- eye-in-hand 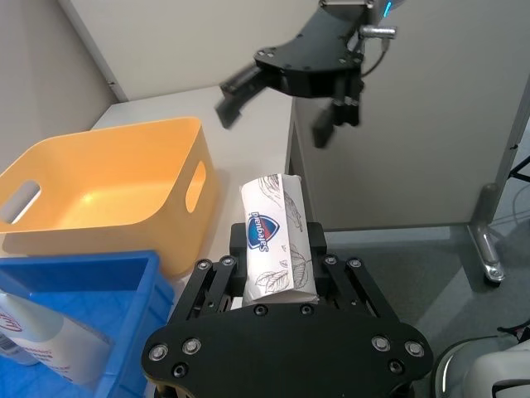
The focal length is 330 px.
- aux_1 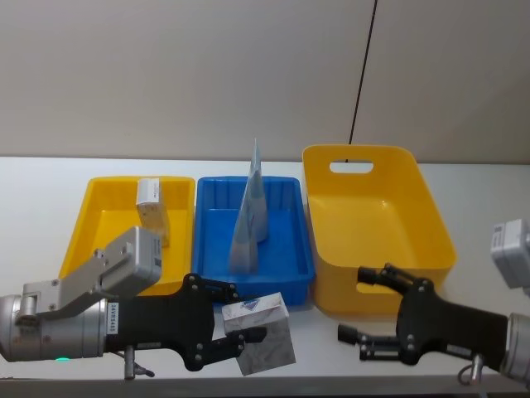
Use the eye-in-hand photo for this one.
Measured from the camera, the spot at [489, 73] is 0.757 m away.
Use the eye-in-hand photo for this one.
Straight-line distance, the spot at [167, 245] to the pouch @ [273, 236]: 0.245 m.
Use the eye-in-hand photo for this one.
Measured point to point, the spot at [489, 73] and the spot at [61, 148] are 0.918 m apart.
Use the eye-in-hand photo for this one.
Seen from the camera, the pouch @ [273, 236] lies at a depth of 0.149 m.
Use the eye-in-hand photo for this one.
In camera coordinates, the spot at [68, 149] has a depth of 0.534 m.
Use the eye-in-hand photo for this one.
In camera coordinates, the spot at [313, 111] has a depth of 0.892 m.
